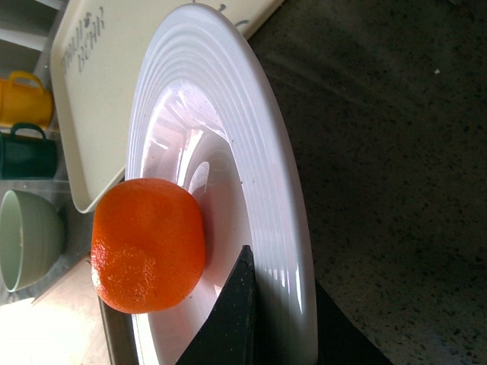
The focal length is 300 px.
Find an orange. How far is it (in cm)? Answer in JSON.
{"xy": [148, 239], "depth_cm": 13.9}
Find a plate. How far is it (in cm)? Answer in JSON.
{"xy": [207, 132], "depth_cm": 15.0}
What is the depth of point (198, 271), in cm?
15.4
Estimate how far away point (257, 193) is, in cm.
7.4
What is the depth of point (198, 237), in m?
0.154
